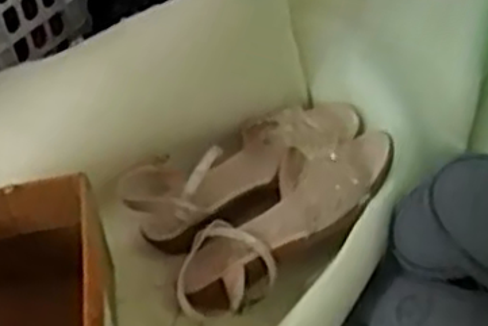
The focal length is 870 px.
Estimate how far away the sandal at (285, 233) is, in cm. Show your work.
Edge pixels: (179, 298), (392, 141)
Actual size ≈ 25.8 cm
Apparent size = √((392 - 179)² + (298 - 141)²) = 265 px
Distance from the camera = focal length × actual size / apparent size = 870 × 25.8 / 265 = 84.7 cm
